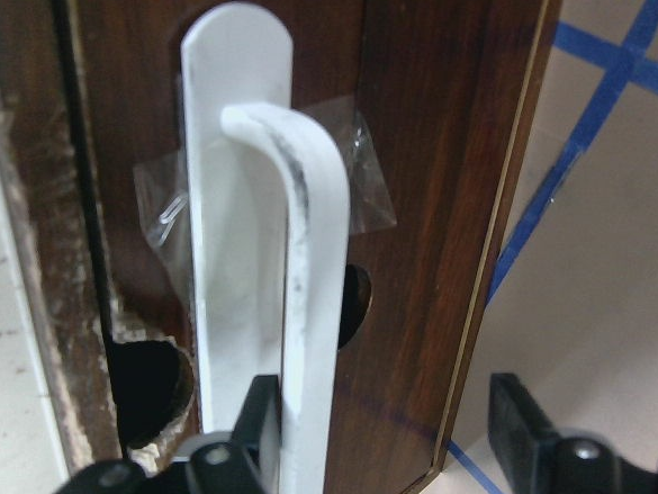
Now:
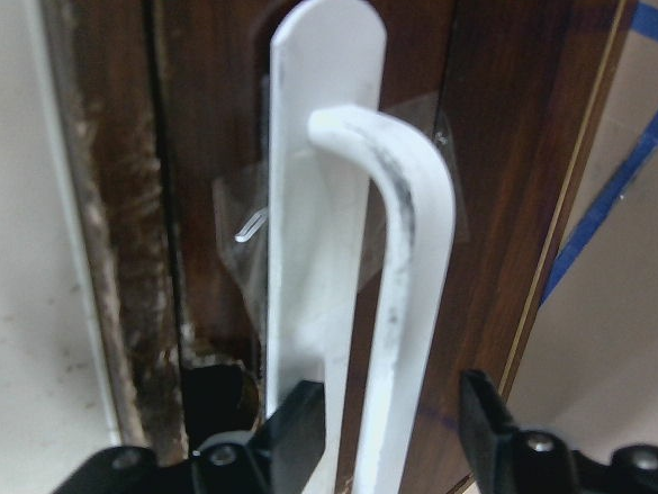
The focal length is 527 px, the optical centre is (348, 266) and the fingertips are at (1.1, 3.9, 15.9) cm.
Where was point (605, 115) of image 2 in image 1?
[535, 124]
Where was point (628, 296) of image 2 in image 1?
[562, 294]
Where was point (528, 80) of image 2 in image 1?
[447, 89]
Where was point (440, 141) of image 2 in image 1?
[359, 139]
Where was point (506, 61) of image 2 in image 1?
[421, 71]
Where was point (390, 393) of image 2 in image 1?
[303, 359]
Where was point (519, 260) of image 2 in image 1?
[457, 260]
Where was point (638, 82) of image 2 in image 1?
[561, 94]
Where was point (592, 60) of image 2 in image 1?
[515, 73]
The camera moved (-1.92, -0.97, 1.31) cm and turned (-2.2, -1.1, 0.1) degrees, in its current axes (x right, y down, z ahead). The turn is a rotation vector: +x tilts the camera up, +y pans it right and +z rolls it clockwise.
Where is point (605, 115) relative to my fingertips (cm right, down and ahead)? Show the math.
Same point in image 1: (535, 124)
Lens distortion: small
With the camera's turn undone = (535, 124) rotated by (2.2, 1.1, -0.1) degrees = (548, 101)
Parallax in x = 548 - 605 = -57 px
Pixels from centre = 548 - 348 = 200 px
Depth = (focal length * move right - pixels from centre * move ahead) / parallax = (527 * (-1.92) - 200 * 1.31) / (-57) = (-1011.84 - 262) / (-57) = -1273.84 / (-57) = 22.3 cm
Right of the camera = (x - centre x) * depth / focal length = (605 - 348) * 22.3 / 527 = 10.9 cm
Down from the camera = (y - centre y) * depth / focal length = (115 - 266) * 22.3 / 527 = -6.4 cm
From the fingertips = (right, down, depth) - fingertips = (10.9, -6.4, 22.3) - (1.1, 3.9, 15.9) = (9.8, -10.3, 6.4) cm
Would closing now pinch that exact spot? no
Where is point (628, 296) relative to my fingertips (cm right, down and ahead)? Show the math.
Same point in image 1: (562, 294)
Lens distortion: small
With the camera's turn undone = (562, 294) rotated by (2.2, 1.1, -0.1) degrees = (574, 273)
Parallax in x = 574 - 628 = -54 px
Pixels from centre = 574 - 348 = 226 px
Depth = (focal length * move right - pixels from centre * move ahead) / parallax = (527 * (-1.92) - 226 * 1.31) / (-54) = (-1011.84 - 296.06) / (-54) = -1307.9 / (-54) = 24.2 cm
Right of the camera = (x - centre x) * depth / focal length = (628 - 348) * 24.2 / 527 = 12.9 cm
Down from the camera = (y - centre y) * depth / focal length = (296 - 266) * 24.2 / 527 = 1.4 cm
From the fingertips = (right, down, depth) - fingertips = (12.9, 1.4, 24.2) - (1.1, 3.9, 15.9) = (11.8, -2.5, 8.3) cm
Would closing now pinch that exact spot? no
